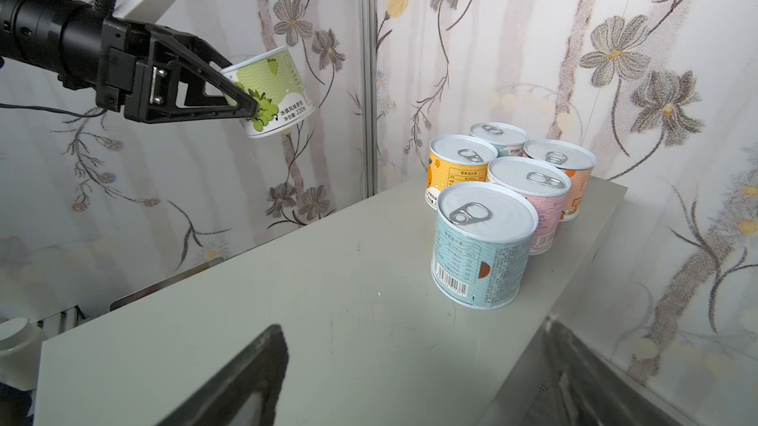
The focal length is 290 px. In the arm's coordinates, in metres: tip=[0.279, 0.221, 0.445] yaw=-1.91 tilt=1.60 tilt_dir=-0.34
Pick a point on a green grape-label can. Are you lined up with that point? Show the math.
Green grape-label can: at (279, 81)
Spot straight below the gripper: below the picture
Error right in the picture: about -0.127 m
Error up in the picture: about 0.218 m
Picture right, in the arm's axes = (cos(yaw), sin(yaw)) = (cos(-1.91), sin(-1.91)) = (-0.333, -0.943)
Picture up, in the arm's axes = (-sin(yaw), cos(yaw)) = (0.943, -0.333)
Move = error right * picture right + error up * picture up = -0.127 * (-0.333, -0.943) + 0.218 * (0.943, -0.333) = (0.248, 0.047) m
Target = tip + move = (0.279, 0.221) + (0.248, 0.047) = (0.527, 0.268) m
Length of the move = sqrt(0.248^2 + 0.047^2) = 0.252 m
Lined up (within 0.02 m)? 0.252 >= 0.02, so no
